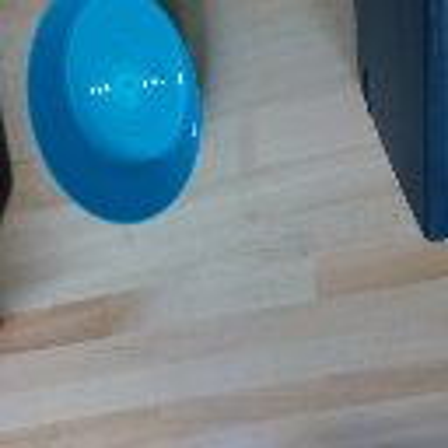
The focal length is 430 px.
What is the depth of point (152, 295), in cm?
39.9
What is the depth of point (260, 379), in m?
0.432
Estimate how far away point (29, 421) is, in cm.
45.2
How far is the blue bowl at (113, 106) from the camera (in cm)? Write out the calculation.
Physical size ≈ 12.4 cm
Edge pixels: (29, 112), (201, 112)
Apparent size = 201 − 29 = 172 px
Depth = focal length × physical size ÷ apparent size = 430 × 12.4 ÷ 172 = 31.0 cm
